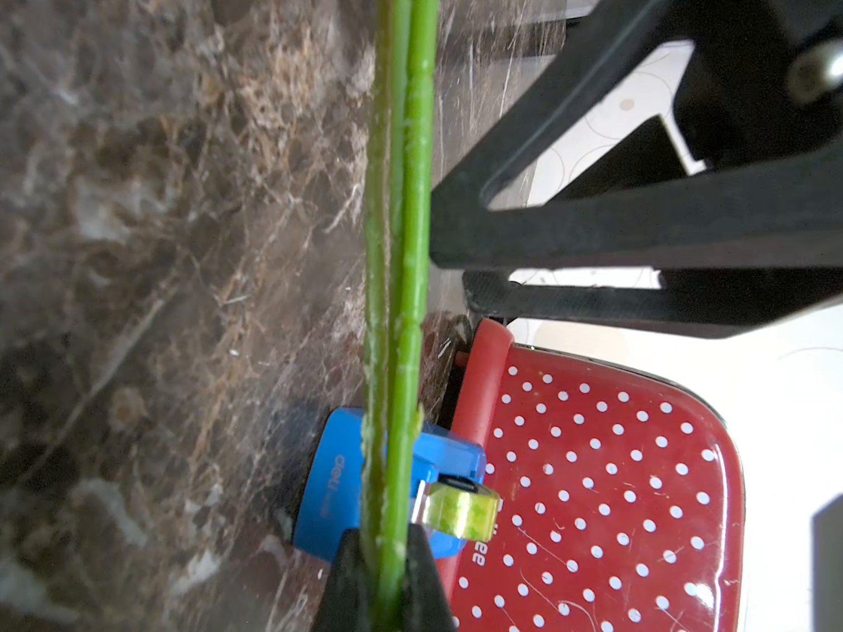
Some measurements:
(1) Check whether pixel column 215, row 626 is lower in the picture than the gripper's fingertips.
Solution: Yes
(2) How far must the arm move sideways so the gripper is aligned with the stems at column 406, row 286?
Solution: 4 mm to the right
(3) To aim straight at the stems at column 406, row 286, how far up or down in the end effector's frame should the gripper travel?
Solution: 62 mm up
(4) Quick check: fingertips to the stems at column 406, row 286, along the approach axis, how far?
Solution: Roughly 9 mm
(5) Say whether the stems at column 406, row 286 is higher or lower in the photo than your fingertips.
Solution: Higher
